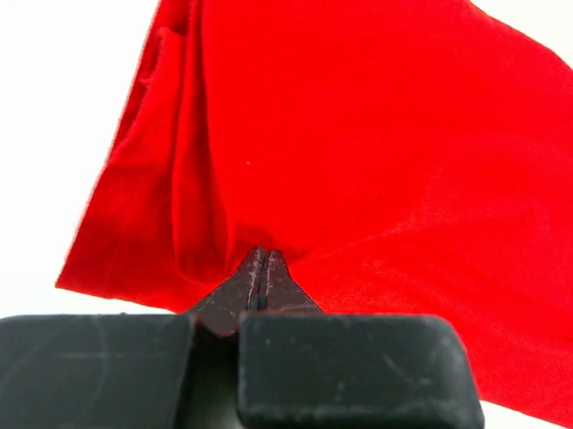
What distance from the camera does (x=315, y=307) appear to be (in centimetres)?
8.6

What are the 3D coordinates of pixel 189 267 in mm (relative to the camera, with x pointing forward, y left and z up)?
(151, 39, -21)

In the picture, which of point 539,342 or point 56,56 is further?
point 539,342

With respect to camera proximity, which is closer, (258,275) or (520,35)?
(258,275)

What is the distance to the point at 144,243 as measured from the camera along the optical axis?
14.7 cm

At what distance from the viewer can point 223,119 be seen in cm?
13.6

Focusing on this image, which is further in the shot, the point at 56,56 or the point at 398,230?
the point at 398,230

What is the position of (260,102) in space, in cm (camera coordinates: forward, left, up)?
(14.0, 0.8, 4.6)

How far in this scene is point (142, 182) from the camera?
0.455ft

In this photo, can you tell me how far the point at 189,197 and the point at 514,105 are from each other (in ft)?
0.508

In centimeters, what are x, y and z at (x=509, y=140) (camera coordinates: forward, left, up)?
(16.9, -11.2, 3.8)

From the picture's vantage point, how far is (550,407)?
0.826 feet

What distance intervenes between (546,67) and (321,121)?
10.8 centimetres

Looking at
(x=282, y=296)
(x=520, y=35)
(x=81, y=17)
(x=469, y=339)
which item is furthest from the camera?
(x=469, y=339)

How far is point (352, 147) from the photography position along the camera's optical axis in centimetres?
15.5

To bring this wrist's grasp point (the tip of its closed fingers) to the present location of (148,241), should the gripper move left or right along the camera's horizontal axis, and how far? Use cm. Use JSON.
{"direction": "left", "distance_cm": 5.0}

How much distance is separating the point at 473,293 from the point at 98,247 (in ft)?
0.636

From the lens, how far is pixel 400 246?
0.174 m

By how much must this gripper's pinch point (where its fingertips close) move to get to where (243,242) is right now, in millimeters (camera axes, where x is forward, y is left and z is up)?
(3, 10, 6)

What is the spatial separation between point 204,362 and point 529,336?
0.804 ft

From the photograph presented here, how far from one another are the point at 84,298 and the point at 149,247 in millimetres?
46

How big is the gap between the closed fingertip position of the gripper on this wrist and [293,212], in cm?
2.3

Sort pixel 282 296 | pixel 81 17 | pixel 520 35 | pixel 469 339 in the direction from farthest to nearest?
pixel 469 339, pixel 520 35, pixel 81 17, pixel 282 296

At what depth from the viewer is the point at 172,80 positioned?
128 mm

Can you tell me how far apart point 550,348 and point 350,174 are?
0.625ft

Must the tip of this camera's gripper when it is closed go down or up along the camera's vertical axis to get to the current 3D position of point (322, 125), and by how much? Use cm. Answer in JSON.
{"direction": "up", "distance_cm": 5.6}

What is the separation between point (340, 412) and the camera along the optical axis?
30 mm
